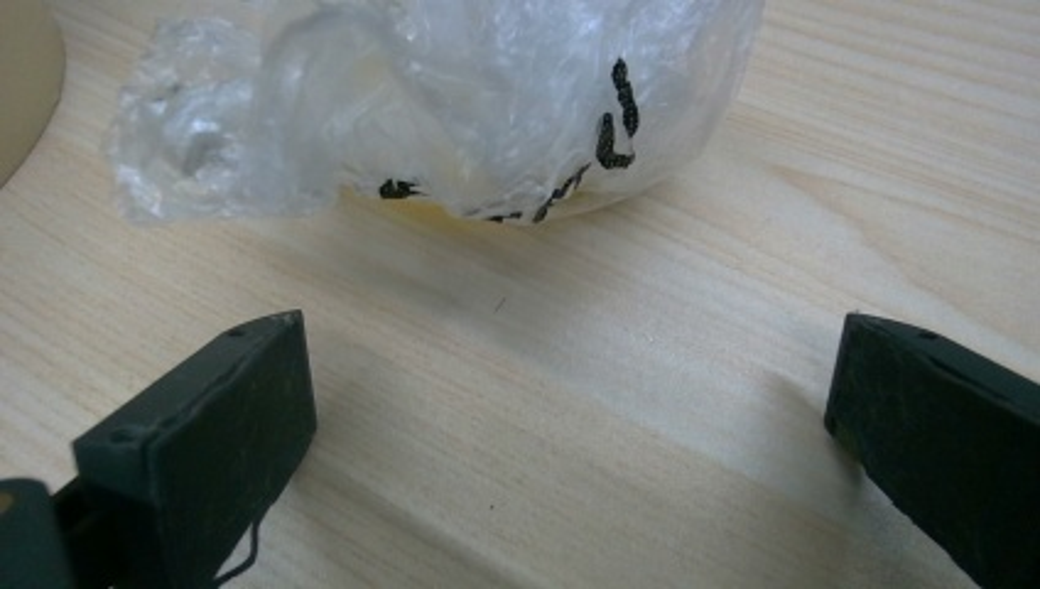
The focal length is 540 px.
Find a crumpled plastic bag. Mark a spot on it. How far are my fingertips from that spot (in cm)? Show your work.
Where the fingertips would meet: pixel (561, 325), depth ≈ 11.2 cm
Crumpled plastic bag: pixel (467, 104), depth ≈ 7.4 cm
Forward = object depth - fingertip depth = 7.4 - 11.2 = -3.8 cm
Right of the fingertips ≈ -1.6 cm
Down from the fingertips ≈ -3.3 cm
Distance = √(forward² + right² + down²) = √((-3.8)² + (-1.6)² + (-3.3)²) = 5.3 cm
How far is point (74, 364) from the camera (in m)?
0.105
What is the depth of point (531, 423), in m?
0.099
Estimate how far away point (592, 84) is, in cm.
7.7
